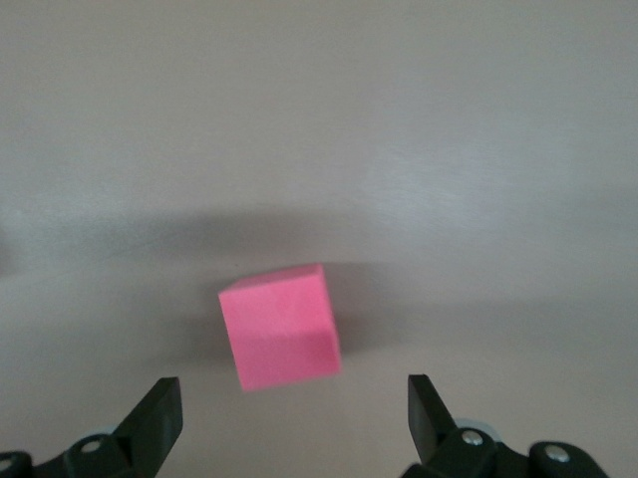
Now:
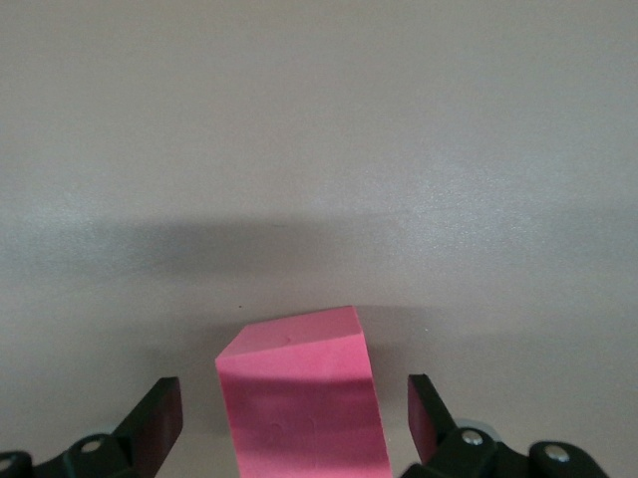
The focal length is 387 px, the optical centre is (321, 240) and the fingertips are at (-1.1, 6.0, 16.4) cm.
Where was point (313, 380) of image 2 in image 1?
[286, 307]
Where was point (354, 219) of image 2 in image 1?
[319, 198]
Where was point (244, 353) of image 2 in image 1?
[238, 290]
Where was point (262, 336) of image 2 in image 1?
[250, 281]
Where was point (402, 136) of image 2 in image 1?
[354, 134]
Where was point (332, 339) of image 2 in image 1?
[298, 278]
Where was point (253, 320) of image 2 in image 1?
[246, 274]
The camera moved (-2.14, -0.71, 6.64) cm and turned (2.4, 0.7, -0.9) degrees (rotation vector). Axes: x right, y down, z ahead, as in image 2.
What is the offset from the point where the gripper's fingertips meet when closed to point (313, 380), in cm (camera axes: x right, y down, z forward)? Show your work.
Match in image 1: (286, 307)
Lens distortion: small
Corrected for the turn = (286, 307) rotated by (-2.4, -0.7, 0.9) degrees = (280, 323)
Shift in y = 323 - 380 = -57 px
Pixels from centre = 323 - 240 = 83 px
Depth = (focal length · move down - pixels from centre · move ahead) / shift = (387 · (-0.71) - 83 · 6.64) / (-57) = (-274.77 - 551.12) / (-57) = -825.89 / (-57) = 14.5 cm
Right of the camera = (x - centre x) · depth / focal length = (313 - 321) · 14.5 / 387 = -0.3 cm
Down from the camera = (y - centre y) · depth / focal length = (380 - 240) · 14.5 / 387 = 5.2 cm
From the fingertips = (right, down, depth) - fingertips = (-0.3, 5.2, 14.5) - (-1.1, 6.0, 16.4) = (0.8, -0.8, -1.9) cm
Between the fingers? yes
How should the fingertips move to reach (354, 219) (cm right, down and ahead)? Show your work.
Match in image 1: (319, 198)
Lens distortion: small
Corrected for the turn = (319, 198) rotated by (-2.4, -0.7, 0.9) degrees = (315, 214)
Shift in x = 315 - 354 = -39 px
Pixels from centre = 315 - 321 = -6 px
Depth = (focal length · move right - pixels from centre · move ahead) / shift = (387 · (-2.14) - (-6) · 6.64) / (-39) = (-828.18 - (-39.84)) / (-39) = -788.34 / (-39) = 20.2 cm
Right of the camera = (x - centre x) · depth / focal length = (354 - 321) · 20.2 / 387 = 1.7 cm
Down from the camera = (y - centre y) · depth / focal length = (219 - 240) · 20.2 / 387 = -1.1 cm
From the fingertips = (right, down, depth) - fingertips = (1.7, -1.1, 20.2) - (-1.1, 6.0, 16.4) = (2.8, -7.1, 3.8) cm
Between the fingers? no
